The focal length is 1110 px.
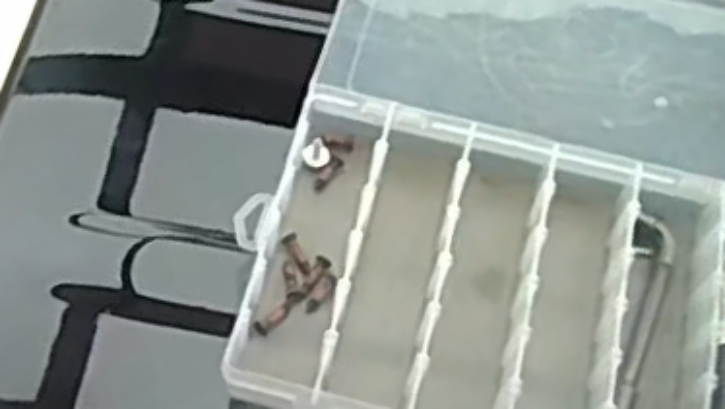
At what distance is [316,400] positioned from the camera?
1.706 feet

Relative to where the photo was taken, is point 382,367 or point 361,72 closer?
point 382,367

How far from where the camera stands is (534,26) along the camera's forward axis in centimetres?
68.4

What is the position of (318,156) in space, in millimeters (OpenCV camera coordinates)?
(-24, -27, 619)

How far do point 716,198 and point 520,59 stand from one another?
0.475 ft

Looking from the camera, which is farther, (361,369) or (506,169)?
(506,169)

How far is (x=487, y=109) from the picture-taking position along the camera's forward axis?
0.644 metres

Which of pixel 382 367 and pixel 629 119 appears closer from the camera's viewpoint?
pixel 382 367

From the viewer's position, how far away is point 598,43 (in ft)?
2.254

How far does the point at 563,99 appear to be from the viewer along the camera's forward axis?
0.658 m

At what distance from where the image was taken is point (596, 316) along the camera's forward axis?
0.594 m

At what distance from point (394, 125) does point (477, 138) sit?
46mm

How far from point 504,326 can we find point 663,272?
93 millimetres

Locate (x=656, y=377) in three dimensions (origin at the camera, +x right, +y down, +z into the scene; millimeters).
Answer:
(155, 92, 593)

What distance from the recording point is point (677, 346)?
23.64 inches

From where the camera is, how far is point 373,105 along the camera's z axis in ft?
2.007

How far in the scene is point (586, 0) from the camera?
69.5cm

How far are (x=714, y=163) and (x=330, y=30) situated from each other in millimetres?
232

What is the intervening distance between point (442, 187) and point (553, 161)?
0.198 feet

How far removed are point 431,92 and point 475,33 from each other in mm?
56

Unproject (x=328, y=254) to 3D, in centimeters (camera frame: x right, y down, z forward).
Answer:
(-1.8, 2.7, 59.5)
